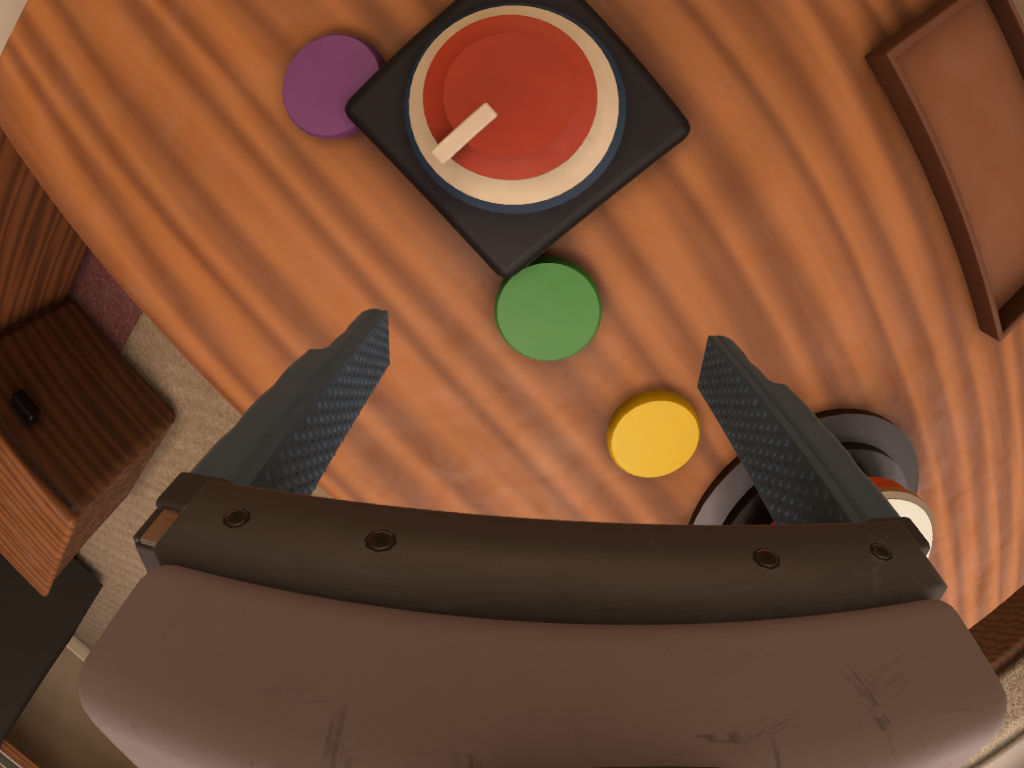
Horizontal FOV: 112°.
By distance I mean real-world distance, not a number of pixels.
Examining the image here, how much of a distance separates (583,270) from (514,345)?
5.7cm

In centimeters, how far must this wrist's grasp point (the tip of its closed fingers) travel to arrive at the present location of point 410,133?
12.3

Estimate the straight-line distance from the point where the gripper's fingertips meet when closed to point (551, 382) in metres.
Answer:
0.107

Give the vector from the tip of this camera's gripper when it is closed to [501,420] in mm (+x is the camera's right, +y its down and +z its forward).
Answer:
(-21, 37, 119)

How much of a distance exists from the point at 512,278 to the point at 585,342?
0.054 metres

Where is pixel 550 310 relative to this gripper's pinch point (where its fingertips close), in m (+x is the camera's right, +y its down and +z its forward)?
(0.007, -0.026, 0.074)

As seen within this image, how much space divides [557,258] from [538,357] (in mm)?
57

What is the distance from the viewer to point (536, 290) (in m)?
0.278

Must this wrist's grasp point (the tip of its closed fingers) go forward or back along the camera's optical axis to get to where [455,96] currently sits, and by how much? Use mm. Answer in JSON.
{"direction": "back", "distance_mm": 37}

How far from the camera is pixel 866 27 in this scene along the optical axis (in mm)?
205

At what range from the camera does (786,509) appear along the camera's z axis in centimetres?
12.5

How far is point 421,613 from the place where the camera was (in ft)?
0.201

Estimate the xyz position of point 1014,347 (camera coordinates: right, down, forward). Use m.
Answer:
(0.405, -0.029, 0.281)

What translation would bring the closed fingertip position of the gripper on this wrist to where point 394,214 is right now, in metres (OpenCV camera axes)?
(-0.079, -0.080, 0.066)

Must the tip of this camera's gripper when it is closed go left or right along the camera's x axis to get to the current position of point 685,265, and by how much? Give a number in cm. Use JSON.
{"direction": "right", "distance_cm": 8.3}

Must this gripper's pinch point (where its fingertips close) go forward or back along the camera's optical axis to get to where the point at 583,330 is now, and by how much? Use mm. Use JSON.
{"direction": "forward", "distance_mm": 79}

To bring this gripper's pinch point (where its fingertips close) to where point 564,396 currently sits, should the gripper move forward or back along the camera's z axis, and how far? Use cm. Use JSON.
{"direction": "forward", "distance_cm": 11.0}

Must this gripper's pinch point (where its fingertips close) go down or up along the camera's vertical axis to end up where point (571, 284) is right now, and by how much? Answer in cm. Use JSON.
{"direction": "up", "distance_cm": 3.9}

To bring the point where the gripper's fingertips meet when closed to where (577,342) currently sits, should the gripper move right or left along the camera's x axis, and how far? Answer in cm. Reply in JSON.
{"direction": "right", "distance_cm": 2.2}

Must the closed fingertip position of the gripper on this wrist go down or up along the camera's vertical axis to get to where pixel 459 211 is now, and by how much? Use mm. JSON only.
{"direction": "up", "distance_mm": 73}
